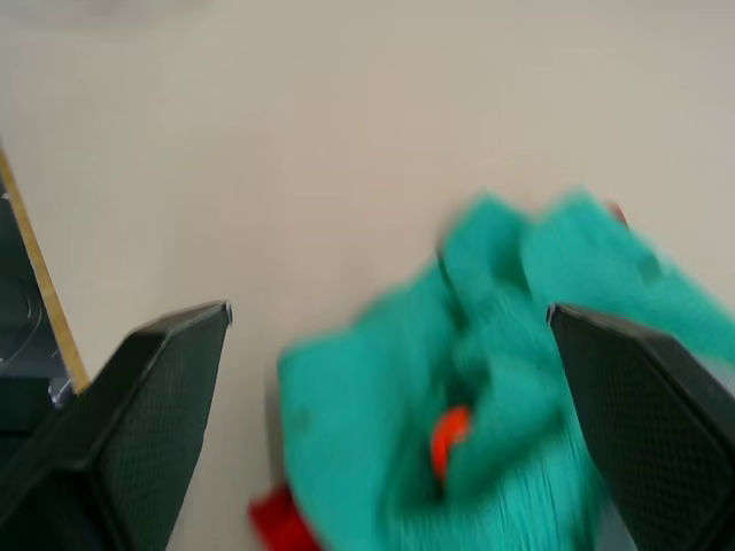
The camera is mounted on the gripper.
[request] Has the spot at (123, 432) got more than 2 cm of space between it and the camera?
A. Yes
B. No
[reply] A
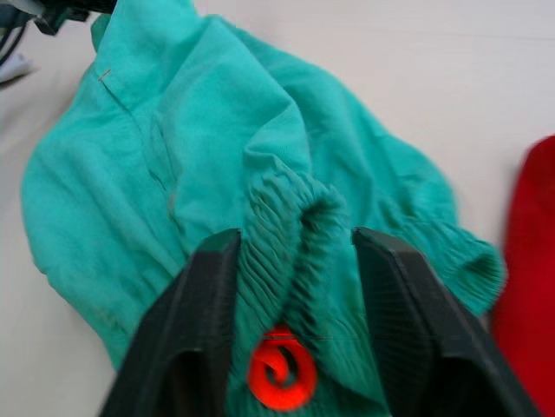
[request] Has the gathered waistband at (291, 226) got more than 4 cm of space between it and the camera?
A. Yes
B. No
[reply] A
